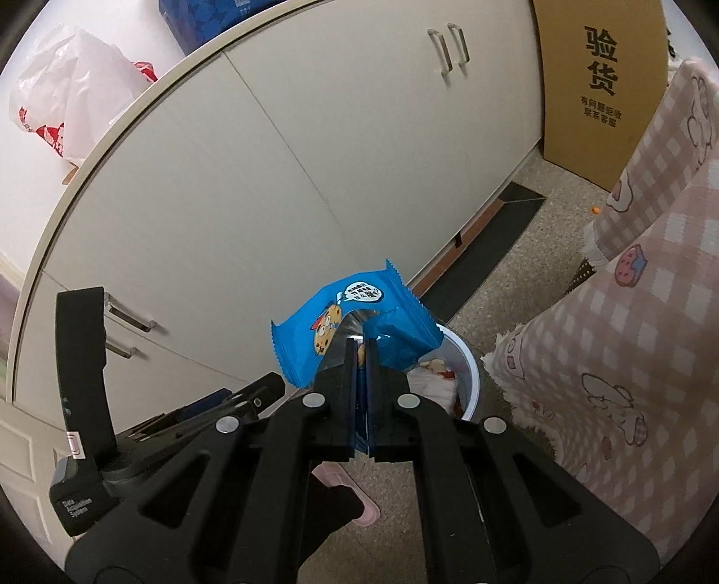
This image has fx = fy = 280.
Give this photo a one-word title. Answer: Cleanup
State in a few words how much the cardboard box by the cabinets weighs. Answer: Can't tell from the photo
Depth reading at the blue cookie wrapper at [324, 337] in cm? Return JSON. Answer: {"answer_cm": 13.6}
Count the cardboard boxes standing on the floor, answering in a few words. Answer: One cardboard box
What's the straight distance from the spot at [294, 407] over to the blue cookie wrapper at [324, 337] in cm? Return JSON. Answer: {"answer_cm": 6.2}
